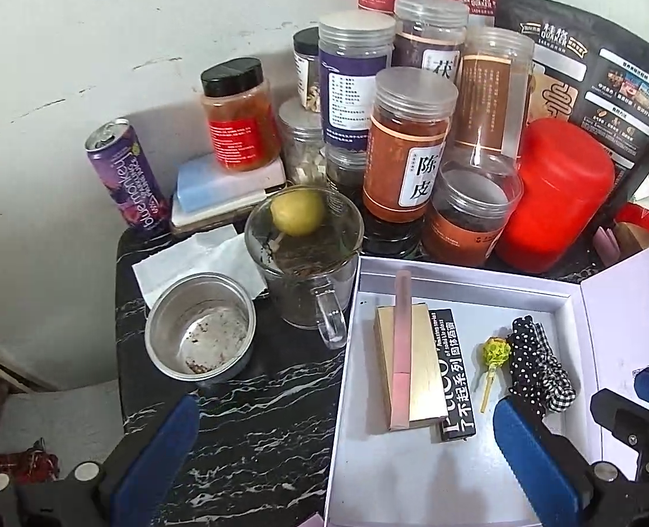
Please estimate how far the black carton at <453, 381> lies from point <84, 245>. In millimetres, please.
about 490 millimetres
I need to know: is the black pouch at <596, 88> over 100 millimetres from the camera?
yes
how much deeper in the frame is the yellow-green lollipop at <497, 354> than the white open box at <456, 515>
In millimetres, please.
about 59 millimetres
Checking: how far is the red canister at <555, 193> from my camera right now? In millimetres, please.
about 269 millimetres
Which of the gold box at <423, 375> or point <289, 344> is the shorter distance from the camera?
the gold box at <423, 375>
